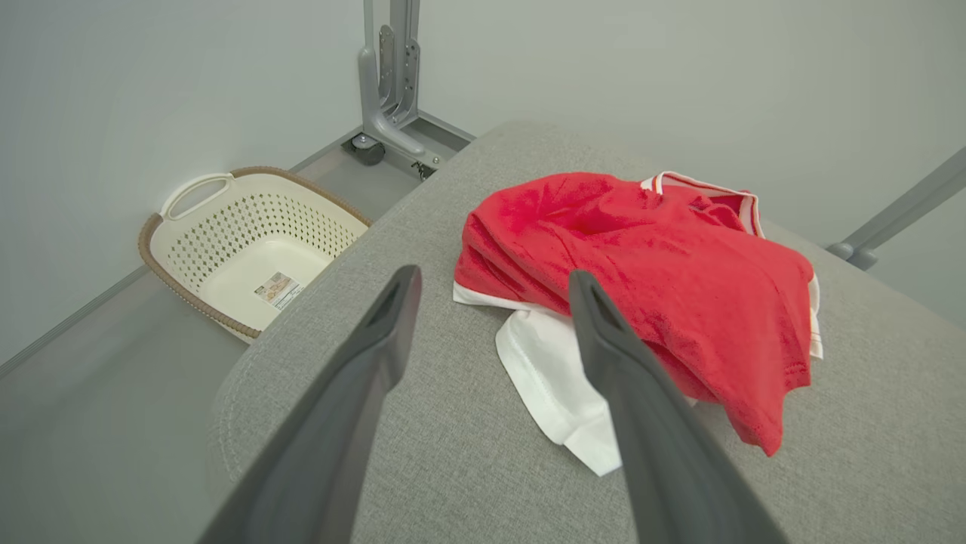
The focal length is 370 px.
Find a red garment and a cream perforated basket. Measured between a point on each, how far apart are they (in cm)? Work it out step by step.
Red garment: pixel (706, 284), depth ≈ 19.7 cm
Cream perforated basket: pixel (239, 250), depth ≈ 66.4 cm
Gap across the image ≈ 55.9 cm
Depth gap = 66.4 - 19.7 = 46.7 cm
Straight-line distance = sqrt(gap across the image^2 + depth gap^2) = sqrt(55.9^2 + 46.7^2) = 72.8 cm
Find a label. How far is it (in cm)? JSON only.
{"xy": [280, 289], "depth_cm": 65.8}
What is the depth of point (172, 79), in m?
0.444
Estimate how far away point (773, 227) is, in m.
0.413
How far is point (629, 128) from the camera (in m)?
0.693
